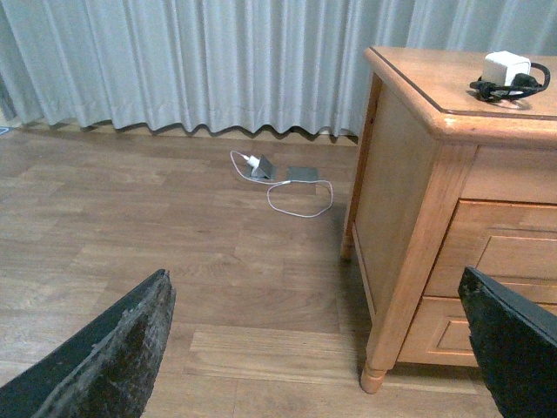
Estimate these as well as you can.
On the wrist camera, does the arm need to shift up or down to be pointed dead at the charger seen at (505, 69)? up
Is the gripper more to the left than the charger seen at (505, 69) is? yes
What's the approach distance from the fingertips to the charger seen at (505, 69) (mm)? about 307 millimeters
